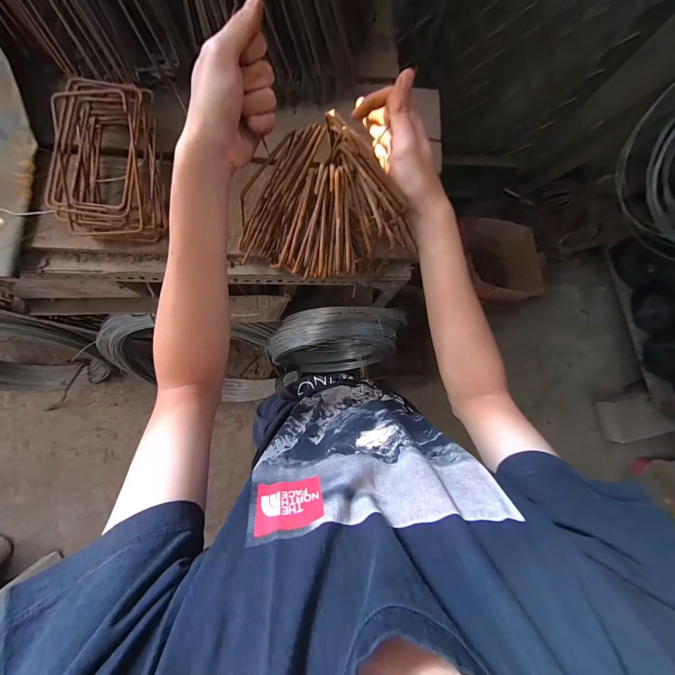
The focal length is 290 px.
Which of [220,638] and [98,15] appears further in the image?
[98,15]

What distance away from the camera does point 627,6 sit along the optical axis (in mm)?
803

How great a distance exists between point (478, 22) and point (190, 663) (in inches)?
51.12

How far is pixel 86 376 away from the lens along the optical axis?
52.48 inches

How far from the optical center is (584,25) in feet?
2.770

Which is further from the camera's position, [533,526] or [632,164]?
[632,164]

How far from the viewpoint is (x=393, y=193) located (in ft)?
0.989

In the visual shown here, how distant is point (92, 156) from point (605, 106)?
1.721 m

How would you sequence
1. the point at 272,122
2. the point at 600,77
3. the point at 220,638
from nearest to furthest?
the point at 220,638
the point at 272,122
the point at 600,77

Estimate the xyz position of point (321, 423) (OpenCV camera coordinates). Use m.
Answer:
(-0.019, 0.103, 0.352)

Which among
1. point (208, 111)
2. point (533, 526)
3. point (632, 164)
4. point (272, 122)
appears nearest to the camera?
point (533, 526)

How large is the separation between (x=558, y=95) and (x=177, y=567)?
1.540 m

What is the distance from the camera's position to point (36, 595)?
17.3 cm

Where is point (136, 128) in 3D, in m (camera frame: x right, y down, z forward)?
(-0.290, -0.301, 0.424)

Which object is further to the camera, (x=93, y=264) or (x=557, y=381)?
(x=557, y=381)

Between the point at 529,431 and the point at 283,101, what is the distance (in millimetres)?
617

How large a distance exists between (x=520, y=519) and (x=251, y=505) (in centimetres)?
20.0

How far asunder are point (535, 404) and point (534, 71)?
4.915 feet

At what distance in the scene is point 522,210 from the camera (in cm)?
150.6

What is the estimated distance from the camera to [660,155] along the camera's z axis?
1200 millimetres

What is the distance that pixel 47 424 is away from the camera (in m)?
1.335

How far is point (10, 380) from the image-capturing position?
1.309m

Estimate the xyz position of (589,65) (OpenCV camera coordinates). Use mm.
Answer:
(799, -862, 930)
